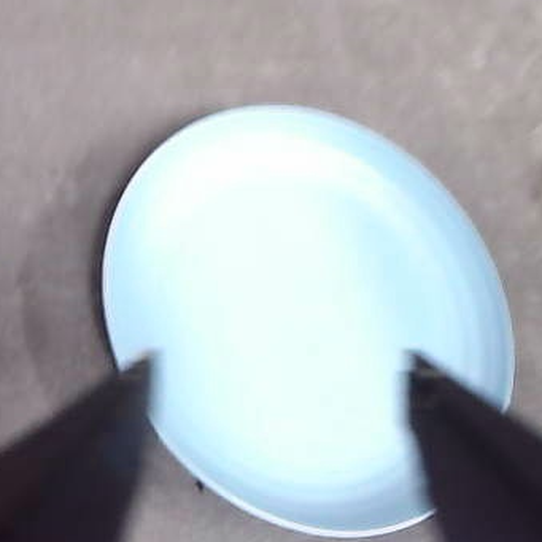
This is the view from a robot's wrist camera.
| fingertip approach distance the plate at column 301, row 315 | 0.187 m |
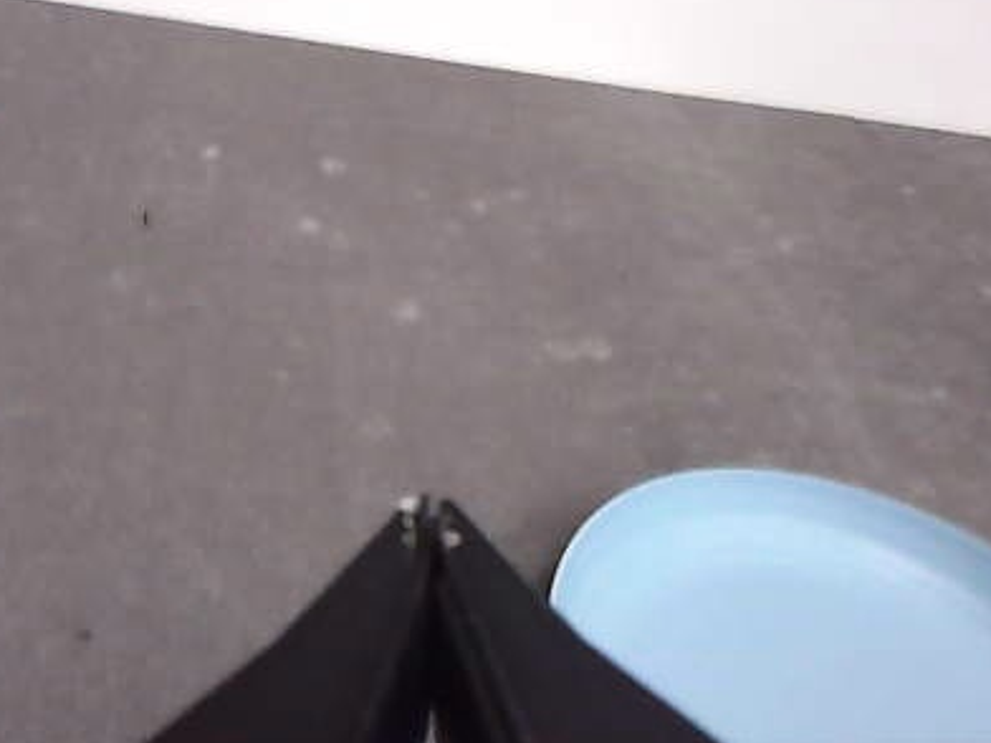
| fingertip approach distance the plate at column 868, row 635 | 0.204 m |
